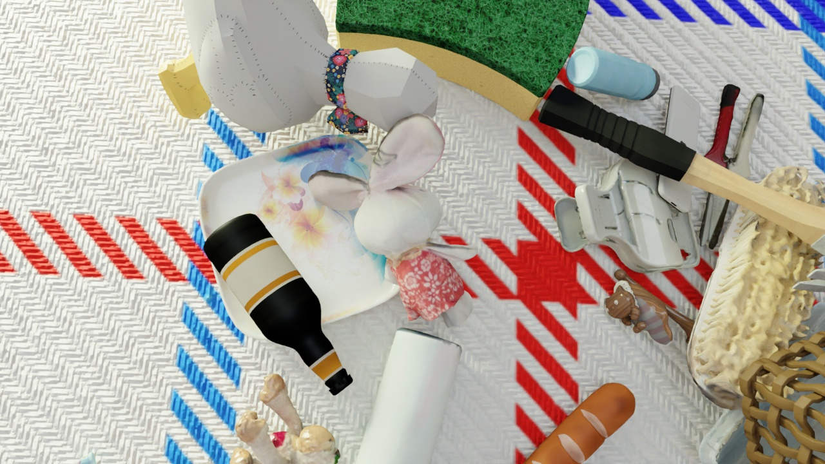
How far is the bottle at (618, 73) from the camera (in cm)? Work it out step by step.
Edges: (566, 63), (659, 85)
Real span: about 10.0 cm
Span in pixels = sqrt((659 - 566)^2 + (85 - 63)^2) = 96 px
Focal length: about 590 px
Depth = focal length * real span / span in pixels = 590 * 10.0 / 96 = 61.5 cm
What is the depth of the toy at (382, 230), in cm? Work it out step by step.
Edges: (373, 158), (469, 315)
Real span: about 16.9 cm
Span in pixels = sqrt((469 - 373)^2 + (315 - 158)^2) = 184 px
Depth = focal length * real span / span in pixels = 590 * 16.9 / 184 = 54.2 cm
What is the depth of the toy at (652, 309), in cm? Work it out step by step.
Edges: (613, 288), (688, 341)
Real span: about 9.2 cm
Span in pixels = sqrt((688 - 613)^2 + (341 - 288)^2) = 92 px
Depth = focal length * real span / span in pixels = 590 * 9.2 / 92 = 59.0 cm
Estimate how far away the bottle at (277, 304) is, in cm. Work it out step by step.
Edges: (222, 225), (343, 388)
Real span: about 18.7 cm
Span in pixels = sqrt((343 - 222)^2 + (388 - 225)^2) = 203 px
Depth = focal length * real span / span in pixels = 590 * 18.7 / 203 = 54.3 cm
